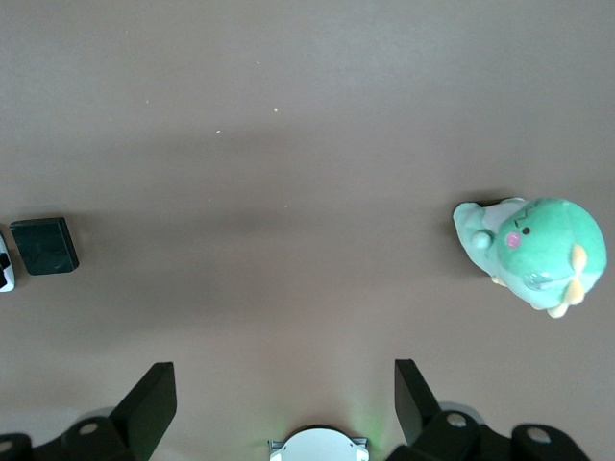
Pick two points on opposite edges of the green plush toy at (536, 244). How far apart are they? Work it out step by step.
True span ≈ 18.0 cm
Opposite edges: (473, 203), (595, 282)
Apparent span = √((595 - 473)² + (282 - 203)²) = 145 px
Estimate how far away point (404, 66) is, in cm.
47.2
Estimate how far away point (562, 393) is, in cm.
66.6
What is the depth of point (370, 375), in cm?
64.9
